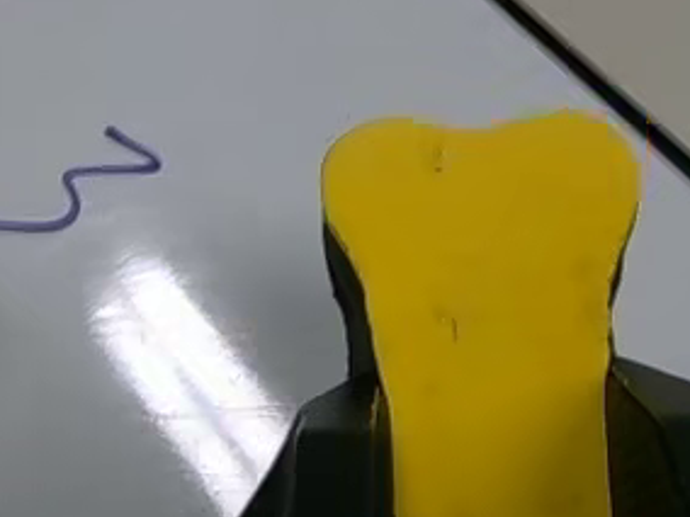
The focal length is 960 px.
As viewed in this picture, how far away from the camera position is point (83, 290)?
16.5cm

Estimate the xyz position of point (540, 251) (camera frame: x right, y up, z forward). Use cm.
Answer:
(2.1, 0.1, 10.2)

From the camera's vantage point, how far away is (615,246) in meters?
0.103

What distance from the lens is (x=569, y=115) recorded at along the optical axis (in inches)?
4.34

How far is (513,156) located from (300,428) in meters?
0.043

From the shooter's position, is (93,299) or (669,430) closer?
(669,430)

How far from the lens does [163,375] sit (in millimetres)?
158

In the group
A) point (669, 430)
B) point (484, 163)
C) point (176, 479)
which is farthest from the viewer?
point (176, 479)

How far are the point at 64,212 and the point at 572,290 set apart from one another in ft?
0.339

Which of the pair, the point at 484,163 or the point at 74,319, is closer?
the point at 484,163

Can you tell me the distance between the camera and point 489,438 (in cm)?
9.2

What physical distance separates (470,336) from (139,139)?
102 millimetres

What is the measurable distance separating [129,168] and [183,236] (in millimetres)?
17

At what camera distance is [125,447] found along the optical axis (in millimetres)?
153

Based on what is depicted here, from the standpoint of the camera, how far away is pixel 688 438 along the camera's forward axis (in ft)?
0.245

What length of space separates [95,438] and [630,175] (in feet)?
0.306

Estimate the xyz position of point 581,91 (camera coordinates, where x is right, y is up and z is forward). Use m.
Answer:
(0.044, 0.031, 0.179)

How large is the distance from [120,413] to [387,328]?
0.239 ft

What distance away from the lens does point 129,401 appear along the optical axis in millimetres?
156

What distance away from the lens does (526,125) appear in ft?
0.359

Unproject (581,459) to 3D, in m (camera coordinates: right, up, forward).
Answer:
(0.023, -0.020, 0.091)

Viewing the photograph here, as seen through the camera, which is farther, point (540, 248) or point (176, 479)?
point (176, 479)

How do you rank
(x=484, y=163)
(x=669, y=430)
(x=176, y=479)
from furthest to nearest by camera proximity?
1. (x=176, y=479)
2. (x=484, y=163)
3. (x=669, y=430)
